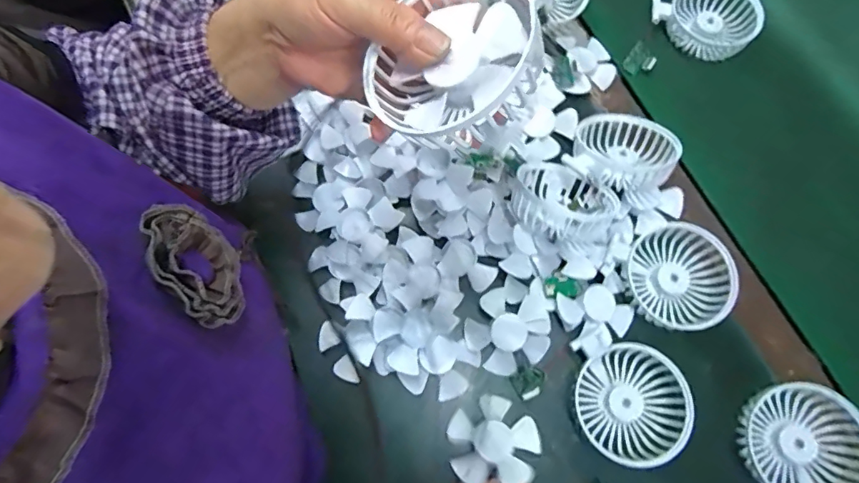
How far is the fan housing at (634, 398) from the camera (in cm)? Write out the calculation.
Edges: (636, 342), (636, 469)
Real size ≈ 10.0 cm
Size in the image = 469 − 342 = 127 px
Focal length ≈ 490 px
Depth = focal length × real size ÷ size in the image = 490 × 10.0 ÷ 127 = 38.6 cm
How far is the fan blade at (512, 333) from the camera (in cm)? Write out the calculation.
Edges: (531, 290), (531, 364)
Real size ≈ 6.2 cm
Size in the image = 364 − 290 = 74 px
Depth = focal length × real size ÷ size in the image = 490 × 6.2 ÷ 74 = 41.1 cm
